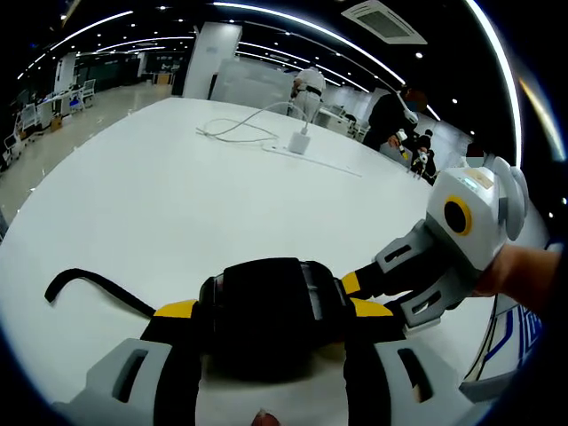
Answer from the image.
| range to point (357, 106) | 503 cm |
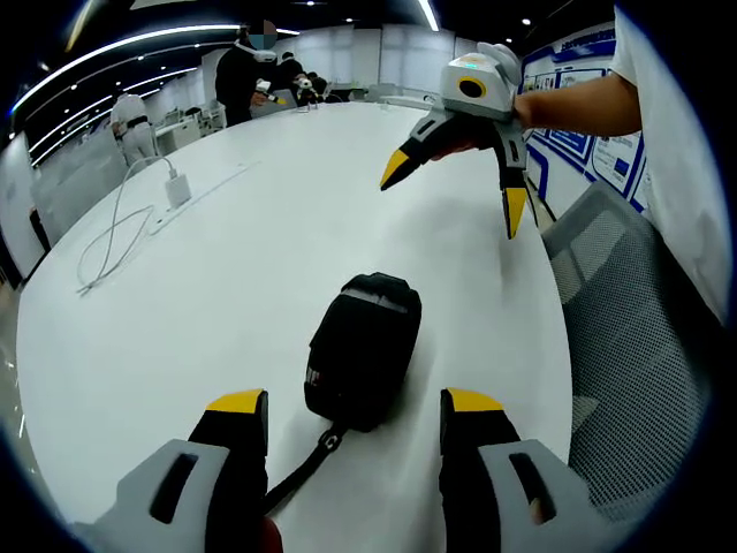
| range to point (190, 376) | 15 cm |
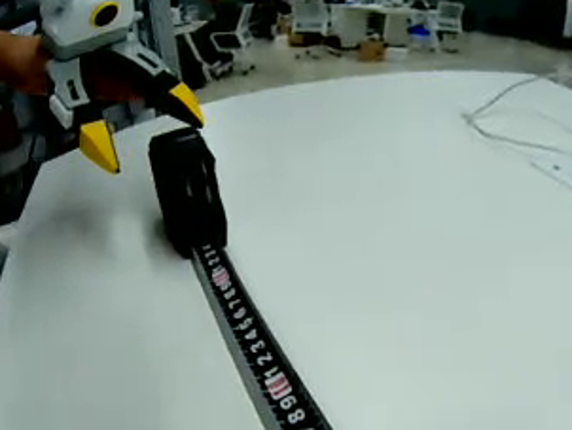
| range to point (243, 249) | 30 cm |
